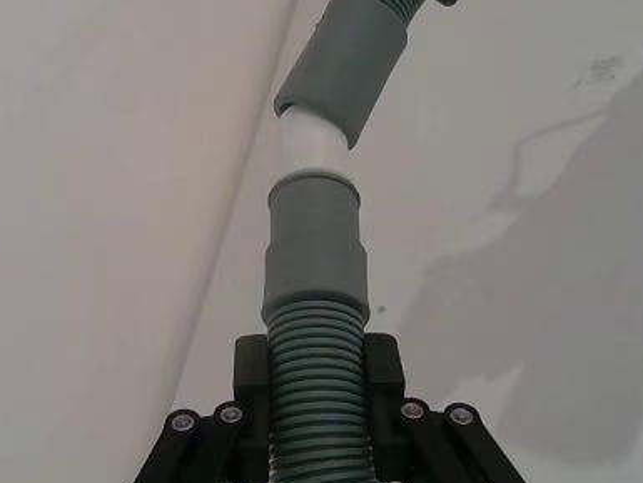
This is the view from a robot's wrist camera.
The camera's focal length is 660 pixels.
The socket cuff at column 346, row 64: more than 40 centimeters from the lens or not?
no
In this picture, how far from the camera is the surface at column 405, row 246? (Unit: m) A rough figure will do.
Its depth is about 0.36 meters.
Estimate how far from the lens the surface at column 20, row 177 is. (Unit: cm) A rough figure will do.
38 centimeters or so.
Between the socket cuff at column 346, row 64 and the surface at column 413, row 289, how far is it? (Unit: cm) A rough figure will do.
About 18 centimeters.
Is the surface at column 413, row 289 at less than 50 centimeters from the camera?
yes
